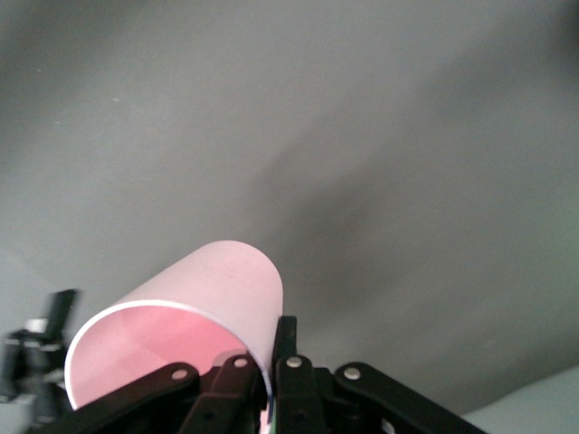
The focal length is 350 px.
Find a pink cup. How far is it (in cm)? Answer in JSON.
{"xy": [210, 309], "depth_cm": 11.1}
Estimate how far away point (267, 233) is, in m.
0.587
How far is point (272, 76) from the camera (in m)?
0.472
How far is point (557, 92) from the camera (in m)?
0.465
